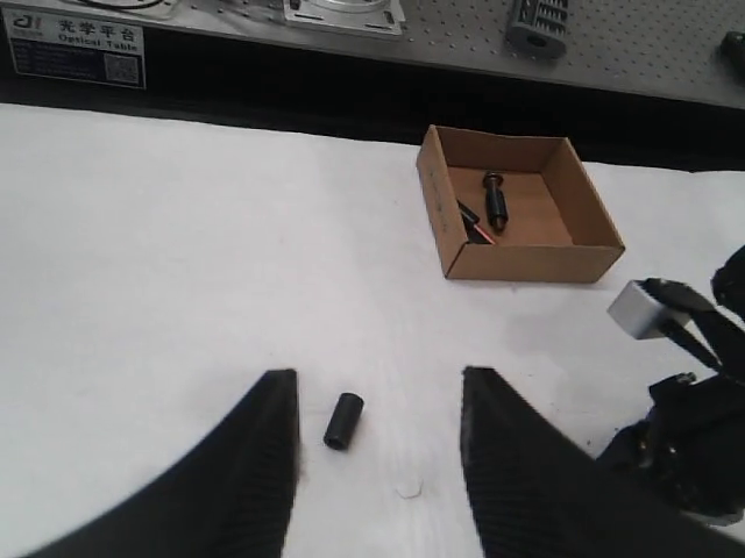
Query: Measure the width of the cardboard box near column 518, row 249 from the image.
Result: Around 16.2 centimeters across.
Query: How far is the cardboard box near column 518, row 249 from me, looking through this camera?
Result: I'd say 47.3 centimeters.
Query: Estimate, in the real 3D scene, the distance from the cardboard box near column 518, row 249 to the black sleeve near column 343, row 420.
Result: Somewhere around 20.3 centimeters.
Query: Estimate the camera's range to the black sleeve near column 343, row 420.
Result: The camera is 37.6 centimeters from the black sleeve near column 343, row 420.
